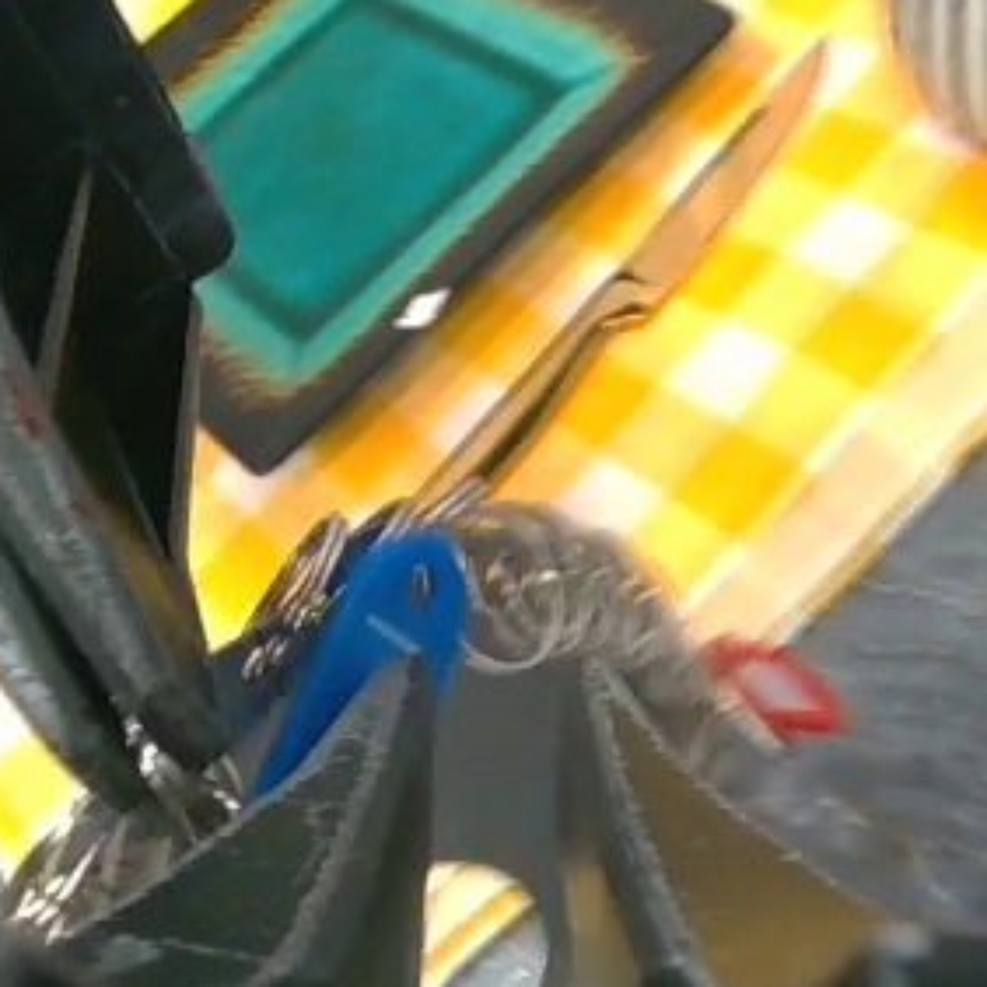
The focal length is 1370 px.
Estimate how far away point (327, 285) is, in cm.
43.5
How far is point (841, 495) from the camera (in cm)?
34.4
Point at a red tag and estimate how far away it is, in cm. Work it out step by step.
Position in the image: (782, 687)
Edges: (726, 634), (825, 733)
Apparent size = sqrt((825 - 726)**2 + (733 - 634)**2) = 140 px
True size ~ 3.3 cm
Distance = focal length * true size / apparent size = 1370 * 3.3 / 140 = 32.3 cm
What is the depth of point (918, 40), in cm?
35.8
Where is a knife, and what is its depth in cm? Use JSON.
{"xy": [624, 306], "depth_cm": 40.0}
